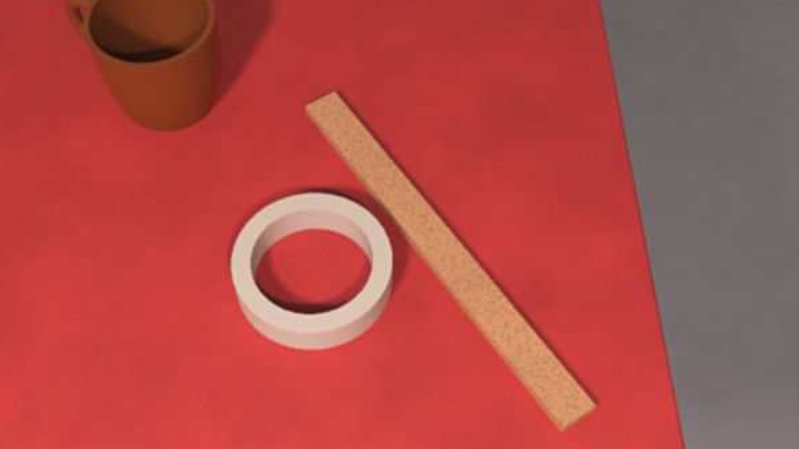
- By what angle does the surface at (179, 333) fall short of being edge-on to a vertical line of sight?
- 90 deg
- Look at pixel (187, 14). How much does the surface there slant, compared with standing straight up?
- 4 deg
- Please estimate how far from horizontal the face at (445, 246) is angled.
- 0 deg
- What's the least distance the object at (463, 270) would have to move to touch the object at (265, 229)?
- 1.6 cm
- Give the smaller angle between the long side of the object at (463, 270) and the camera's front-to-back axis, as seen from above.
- 36 deg
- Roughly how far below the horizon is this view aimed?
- 58 deg
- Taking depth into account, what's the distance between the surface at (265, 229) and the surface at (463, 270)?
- 12.8 cm
